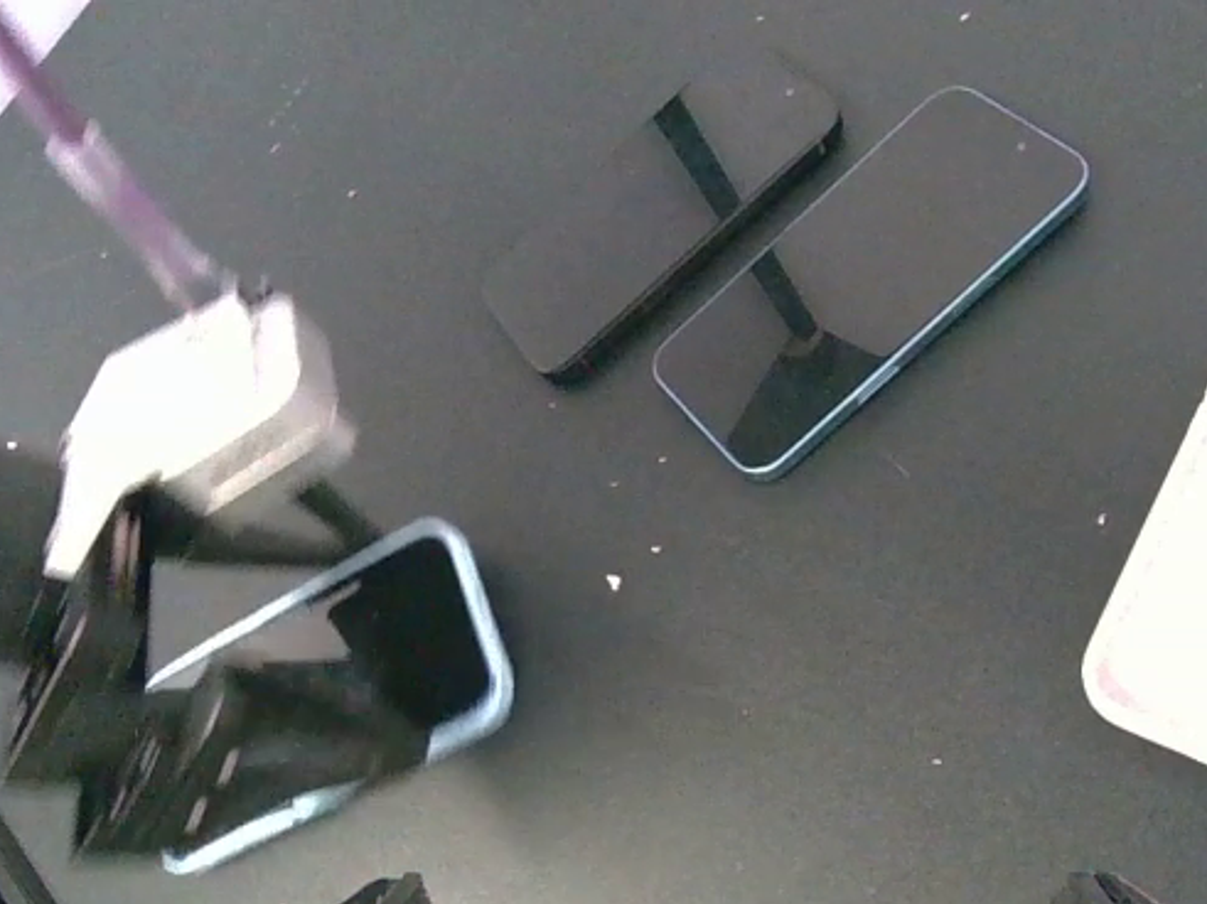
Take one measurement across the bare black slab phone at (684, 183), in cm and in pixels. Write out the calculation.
Actual size ≈ 14.9 cm
Endpoints: (514, 339), (803, 75)
Size in pixels = sqrt((803 - 514)^2 + (339 - 75)^2) = 391 px
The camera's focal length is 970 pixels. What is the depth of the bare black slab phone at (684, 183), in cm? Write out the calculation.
Depth = focal length * actual size / size in pixels = 970 * 14.9 / 391 = 37.0 cm
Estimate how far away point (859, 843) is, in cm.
26.7
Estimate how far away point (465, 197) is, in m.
0.418
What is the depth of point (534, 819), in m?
0.306
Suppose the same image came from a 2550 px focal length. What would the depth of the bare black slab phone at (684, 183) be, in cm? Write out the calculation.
Depth = focal length * actual size / size in pixels = 2550 * 14.9 / 391 = 97.2 cm
